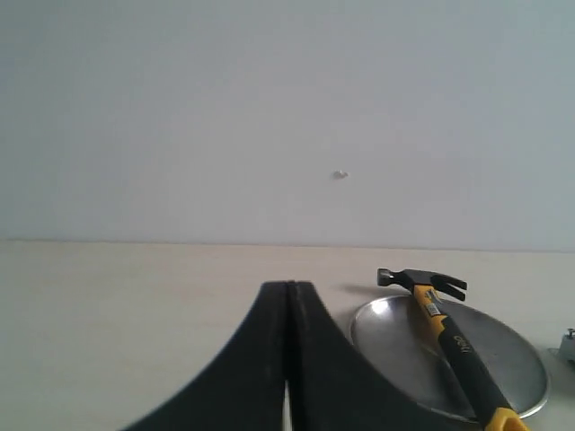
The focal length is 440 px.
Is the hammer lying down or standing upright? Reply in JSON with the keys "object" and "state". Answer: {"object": "hammer", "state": "lying down"}
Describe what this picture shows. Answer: A hammer with an orange and black handle lies across a round, silver-grey metal dish on a pale tabletop in front of a plain light wall, with a dark gripper at the bottom of the view.
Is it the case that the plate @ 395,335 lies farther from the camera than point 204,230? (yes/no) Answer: No
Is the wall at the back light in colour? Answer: Yes, it is a pale, light colour.
